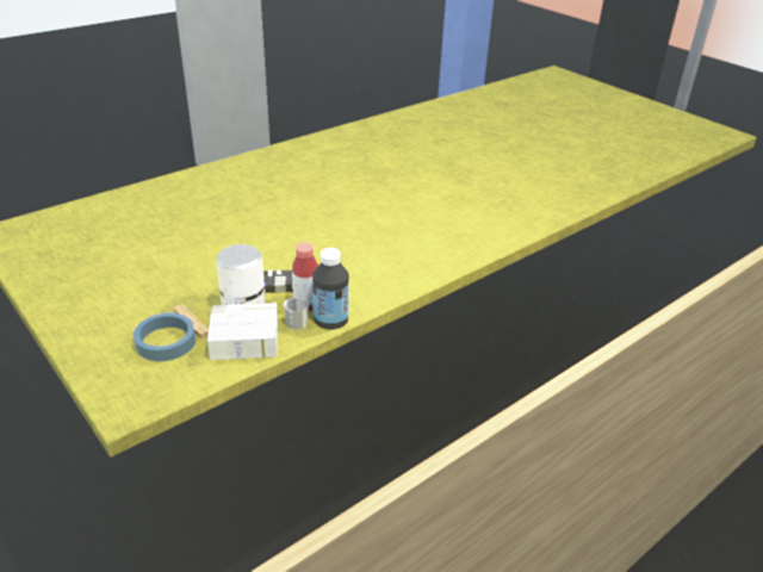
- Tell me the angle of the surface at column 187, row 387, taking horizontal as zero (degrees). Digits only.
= 0
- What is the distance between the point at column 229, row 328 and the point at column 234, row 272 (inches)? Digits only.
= 3.6
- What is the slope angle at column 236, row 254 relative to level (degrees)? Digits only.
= 0
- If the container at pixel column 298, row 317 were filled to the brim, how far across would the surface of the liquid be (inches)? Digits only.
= 1.4
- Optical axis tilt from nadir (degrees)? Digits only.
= 55
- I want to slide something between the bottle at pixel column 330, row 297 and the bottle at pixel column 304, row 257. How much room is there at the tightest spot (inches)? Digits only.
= 0.4
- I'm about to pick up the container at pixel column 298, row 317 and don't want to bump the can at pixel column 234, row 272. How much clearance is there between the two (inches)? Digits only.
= 1.8
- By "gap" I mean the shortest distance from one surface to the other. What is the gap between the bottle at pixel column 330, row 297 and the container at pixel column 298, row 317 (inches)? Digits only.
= 0.4
